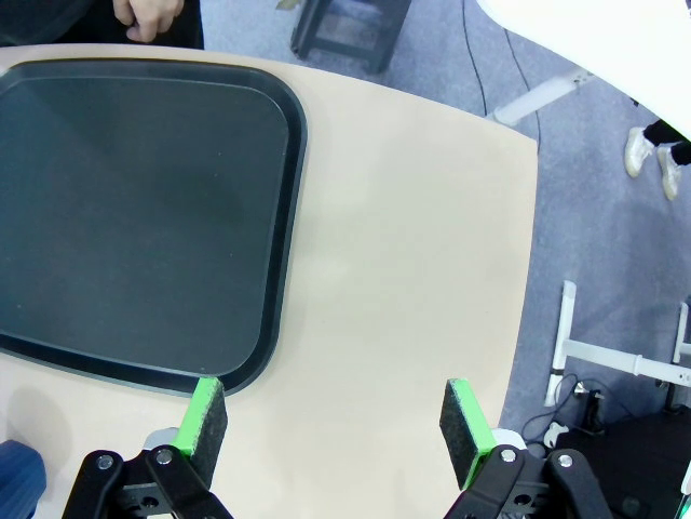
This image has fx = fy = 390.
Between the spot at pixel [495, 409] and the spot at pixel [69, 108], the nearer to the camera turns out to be the spot at pixel [69, 108].
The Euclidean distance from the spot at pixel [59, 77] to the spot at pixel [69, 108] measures 4.1 cm.
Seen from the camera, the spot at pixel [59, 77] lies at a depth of 26.4 cm.
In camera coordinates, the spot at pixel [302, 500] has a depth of 31.5 cm.
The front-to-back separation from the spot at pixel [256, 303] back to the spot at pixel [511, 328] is 5.3 cm.
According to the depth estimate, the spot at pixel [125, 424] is 28.2 cm from the camera.
